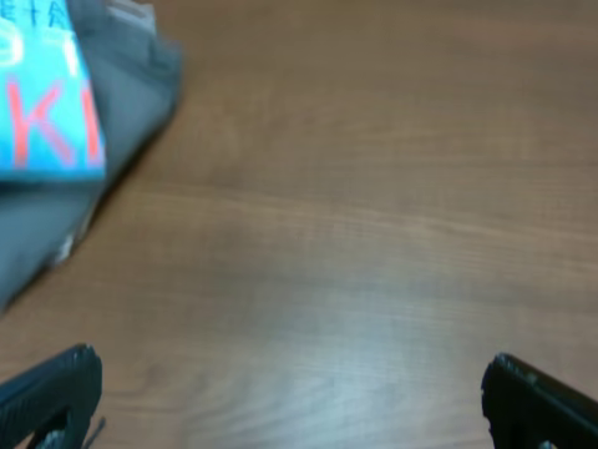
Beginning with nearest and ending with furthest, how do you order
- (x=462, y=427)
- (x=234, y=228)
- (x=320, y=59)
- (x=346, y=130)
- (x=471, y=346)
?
(x=462, y=427), (x=471, y=346), (x=234, y=228), (x=346, y=130), (x=320, y=59)

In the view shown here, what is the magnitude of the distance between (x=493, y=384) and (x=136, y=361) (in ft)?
0.87

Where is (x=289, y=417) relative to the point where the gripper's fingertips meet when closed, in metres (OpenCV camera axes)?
(-0.005, 0.101, 0.186)

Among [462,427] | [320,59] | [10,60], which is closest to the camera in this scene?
[10,60]

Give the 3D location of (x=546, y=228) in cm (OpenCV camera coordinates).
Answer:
(23.6, 0.4, 38.6)

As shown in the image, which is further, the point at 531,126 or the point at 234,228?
the point at 531,126

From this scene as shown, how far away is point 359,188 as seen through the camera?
393 mm

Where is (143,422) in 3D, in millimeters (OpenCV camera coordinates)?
(-106, 135, 273)

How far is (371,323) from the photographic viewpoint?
32.3 cm

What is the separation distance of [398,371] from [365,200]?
0.515ft

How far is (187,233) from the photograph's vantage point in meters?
0.35

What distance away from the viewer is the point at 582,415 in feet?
0.21

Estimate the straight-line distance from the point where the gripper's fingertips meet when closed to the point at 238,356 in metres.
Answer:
0.22

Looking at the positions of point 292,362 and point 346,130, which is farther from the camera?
point 346,130

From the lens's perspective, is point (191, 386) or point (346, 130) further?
point (346, 130)

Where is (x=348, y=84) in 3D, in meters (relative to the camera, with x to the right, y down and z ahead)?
(0.057, -0.164, 0.473)

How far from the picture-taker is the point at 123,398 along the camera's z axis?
0.28 meters

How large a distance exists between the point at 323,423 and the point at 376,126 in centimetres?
30.0

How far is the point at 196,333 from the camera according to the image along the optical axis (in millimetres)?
307

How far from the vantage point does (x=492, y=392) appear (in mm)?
93

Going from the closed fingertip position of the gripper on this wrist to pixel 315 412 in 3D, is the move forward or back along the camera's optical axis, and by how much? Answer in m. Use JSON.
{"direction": "forward", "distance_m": 0.190}

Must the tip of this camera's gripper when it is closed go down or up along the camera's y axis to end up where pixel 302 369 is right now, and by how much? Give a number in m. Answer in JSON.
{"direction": "down", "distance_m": 0.074}

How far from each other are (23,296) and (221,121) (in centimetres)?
24.0

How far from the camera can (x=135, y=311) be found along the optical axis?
312mm

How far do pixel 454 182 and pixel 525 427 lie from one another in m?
0.35

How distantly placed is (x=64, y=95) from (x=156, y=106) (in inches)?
4.10

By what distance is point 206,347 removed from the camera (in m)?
0.30
